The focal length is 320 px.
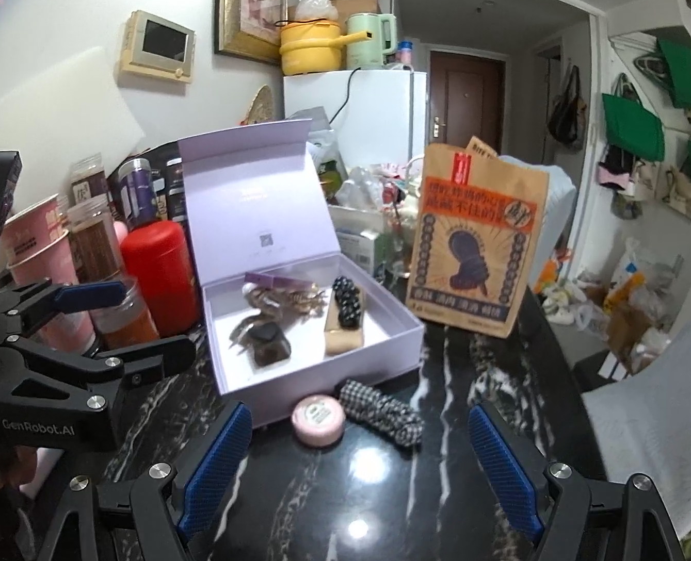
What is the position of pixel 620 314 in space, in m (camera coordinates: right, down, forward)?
(1.553, 0.139, 1.296)

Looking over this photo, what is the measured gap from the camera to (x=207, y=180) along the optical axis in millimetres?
469

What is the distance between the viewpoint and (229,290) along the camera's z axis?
17.73 inches

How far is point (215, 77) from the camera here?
28.89 inches

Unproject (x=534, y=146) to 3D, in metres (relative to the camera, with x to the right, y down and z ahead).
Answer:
(1.890, -1.436, 2.628)

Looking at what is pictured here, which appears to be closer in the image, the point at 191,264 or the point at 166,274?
the point at 166,274

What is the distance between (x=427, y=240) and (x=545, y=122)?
121.03 inches

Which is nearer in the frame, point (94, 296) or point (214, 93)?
point (94, 296)

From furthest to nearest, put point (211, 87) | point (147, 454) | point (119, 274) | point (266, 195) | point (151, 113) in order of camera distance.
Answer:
1. point (211, 87)
2. point (151, 113)
3. point (266, 195)
4. point (119, 274)
5. point (147, 454)

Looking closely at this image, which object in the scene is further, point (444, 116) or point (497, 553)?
point (444, 116)

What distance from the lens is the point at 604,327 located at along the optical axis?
1426 millimetres

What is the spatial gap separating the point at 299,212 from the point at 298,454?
1.188 feet

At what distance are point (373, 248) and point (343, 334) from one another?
0.702ft

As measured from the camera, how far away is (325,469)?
24.8 cm

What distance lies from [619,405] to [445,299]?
23.84 inches

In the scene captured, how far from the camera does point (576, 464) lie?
0.708ft

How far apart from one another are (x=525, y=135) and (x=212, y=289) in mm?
3528

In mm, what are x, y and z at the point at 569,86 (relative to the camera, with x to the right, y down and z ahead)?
(1517, -1428, 1505)

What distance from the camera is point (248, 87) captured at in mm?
922

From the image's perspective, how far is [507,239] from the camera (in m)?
0.346

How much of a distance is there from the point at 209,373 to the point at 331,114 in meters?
0.983

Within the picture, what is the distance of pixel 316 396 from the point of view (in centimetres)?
30.0

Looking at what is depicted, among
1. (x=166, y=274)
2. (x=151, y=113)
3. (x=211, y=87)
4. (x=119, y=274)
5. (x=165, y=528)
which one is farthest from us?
(x=211, y=87)
